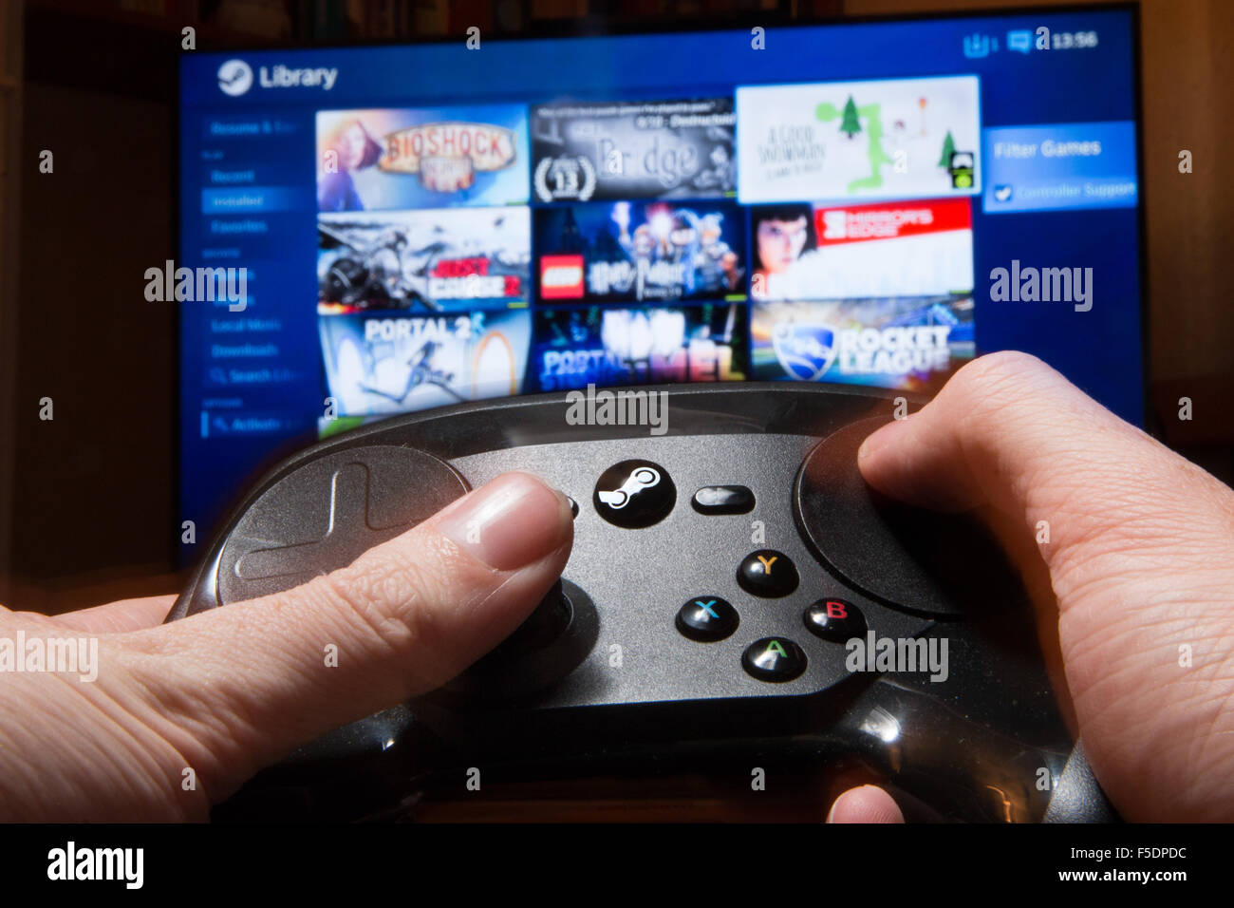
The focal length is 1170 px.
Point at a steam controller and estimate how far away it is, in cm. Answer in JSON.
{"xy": [679, 613], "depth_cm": 19.7}
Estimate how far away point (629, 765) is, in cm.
18.9
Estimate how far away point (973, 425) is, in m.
0.20
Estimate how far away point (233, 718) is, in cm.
17.4
